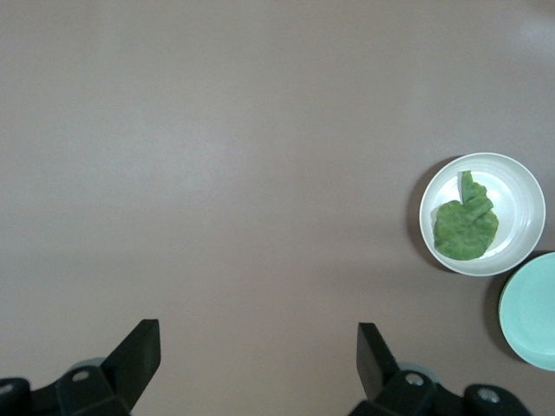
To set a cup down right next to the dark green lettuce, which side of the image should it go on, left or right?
right
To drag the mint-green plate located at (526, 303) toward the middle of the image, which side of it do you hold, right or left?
left
